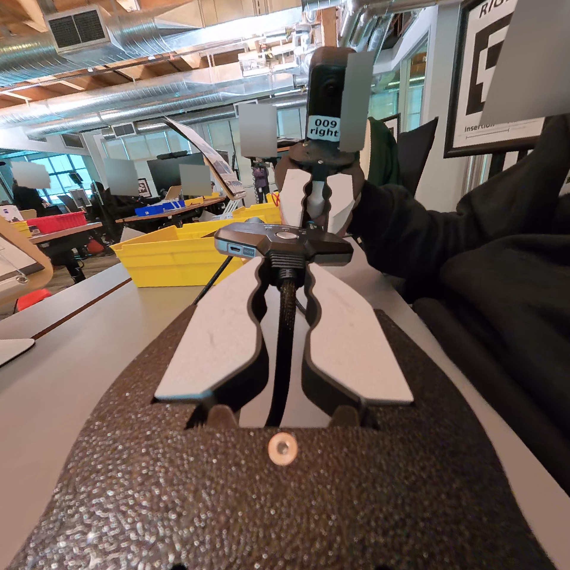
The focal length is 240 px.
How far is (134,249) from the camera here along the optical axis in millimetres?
489

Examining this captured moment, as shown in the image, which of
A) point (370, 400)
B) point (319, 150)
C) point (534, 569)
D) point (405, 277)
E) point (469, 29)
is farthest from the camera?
point (469, 29)

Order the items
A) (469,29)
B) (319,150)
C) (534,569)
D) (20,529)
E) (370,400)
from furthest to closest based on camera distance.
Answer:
(469,29) → (319,150) → (20,529) → (370,400) → (534,569)

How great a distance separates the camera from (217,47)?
384.5cm

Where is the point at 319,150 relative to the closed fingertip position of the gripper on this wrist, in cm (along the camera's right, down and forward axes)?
(4.0, -14.3, 12.9)

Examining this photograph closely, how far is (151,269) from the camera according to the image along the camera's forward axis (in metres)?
0.51

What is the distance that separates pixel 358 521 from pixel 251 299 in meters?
0.07

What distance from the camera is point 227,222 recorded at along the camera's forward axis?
63.9cm

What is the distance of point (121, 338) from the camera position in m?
0.36

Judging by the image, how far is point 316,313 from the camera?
0.09 metres

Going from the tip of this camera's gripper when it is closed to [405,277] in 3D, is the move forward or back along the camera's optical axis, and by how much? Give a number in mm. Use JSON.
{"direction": "forward", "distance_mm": 233}

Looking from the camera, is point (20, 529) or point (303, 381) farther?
point (20, 529)

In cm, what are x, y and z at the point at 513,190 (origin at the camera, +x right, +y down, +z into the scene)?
(27.8, -11.4, 29.0)

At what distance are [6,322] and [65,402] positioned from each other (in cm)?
39.0

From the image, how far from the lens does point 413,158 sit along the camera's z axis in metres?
1.11

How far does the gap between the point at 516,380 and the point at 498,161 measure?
61.5 cm

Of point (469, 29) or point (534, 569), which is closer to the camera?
point (534, 569)

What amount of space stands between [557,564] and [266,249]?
0.21 m

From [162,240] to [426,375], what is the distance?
2.262 ft

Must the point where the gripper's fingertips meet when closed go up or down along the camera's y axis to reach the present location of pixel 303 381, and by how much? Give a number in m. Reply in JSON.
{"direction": "down", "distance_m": 0.042}

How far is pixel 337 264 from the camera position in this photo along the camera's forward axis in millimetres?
177

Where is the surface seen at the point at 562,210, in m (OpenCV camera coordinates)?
(0.286, -0.077, 0.247)

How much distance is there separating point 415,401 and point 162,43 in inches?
173.63

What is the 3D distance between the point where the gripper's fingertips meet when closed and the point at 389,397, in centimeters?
9.4

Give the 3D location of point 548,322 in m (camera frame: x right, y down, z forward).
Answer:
(0.182, 0.026, 0.165)

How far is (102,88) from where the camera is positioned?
4871 mm

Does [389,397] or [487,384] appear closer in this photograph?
[389,397]
